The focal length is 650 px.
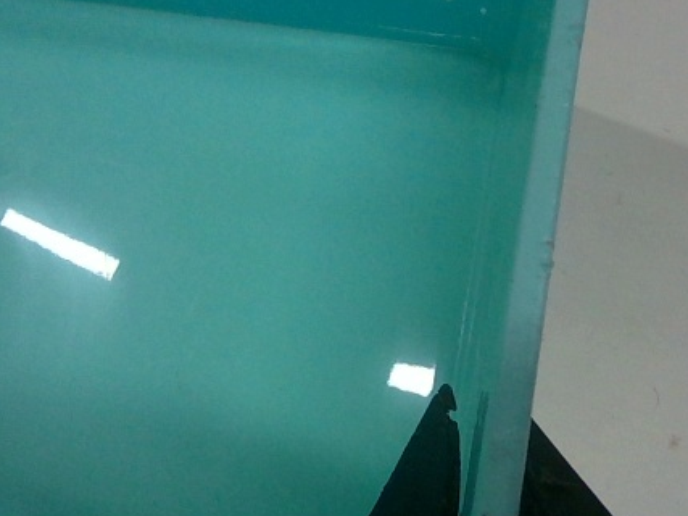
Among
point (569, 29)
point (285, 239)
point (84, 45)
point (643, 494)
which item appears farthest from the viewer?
point (84, 45)

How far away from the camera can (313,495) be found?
0.521ft

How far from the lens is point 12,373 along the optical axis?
0.180 m

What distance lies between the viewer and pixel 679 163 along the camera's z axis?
0.591ft

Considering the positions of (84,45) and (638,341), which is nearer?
(638,341)

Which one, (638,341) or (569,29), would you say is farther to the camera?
(638,341)

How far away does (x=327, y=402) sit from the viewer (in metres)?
0.164

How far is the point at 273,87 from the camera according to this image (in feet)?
0.630

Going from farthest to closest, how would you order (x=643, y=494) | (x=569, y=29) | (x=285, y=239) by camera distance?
(x=285, y=239)
(x=643, y=494)
(x=569, y=29)

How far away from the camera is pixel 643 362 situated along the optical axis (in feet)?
0.526

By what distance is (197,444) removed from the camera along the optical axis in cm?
16.6

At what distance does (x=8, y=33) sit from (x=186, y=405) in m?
0.130

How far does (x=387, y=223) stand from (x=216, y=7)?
8.6cm

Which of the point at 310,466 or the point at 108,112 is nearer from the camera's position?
the point at 310,466

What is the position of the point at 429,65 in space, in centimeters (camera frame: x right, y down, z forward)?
(2.5, -5.7, 18.9)

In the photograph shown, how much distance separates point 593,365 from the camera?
0.161 m

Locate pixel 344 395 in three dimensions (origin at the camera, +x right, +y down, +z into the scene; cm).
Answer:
(0.0, 3.5, 16.4)

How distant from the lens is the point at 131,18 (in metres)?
0.206

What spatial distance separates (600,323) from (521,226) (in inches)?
4.23

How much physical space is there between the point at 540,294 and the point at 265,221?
118 millimetres

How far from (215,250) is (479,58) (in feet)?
0.309

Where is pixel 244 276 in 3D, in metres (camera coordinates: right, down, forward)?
(-0.026, 0.005, 0.177)

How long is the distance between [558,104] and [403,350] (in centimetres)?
10.7
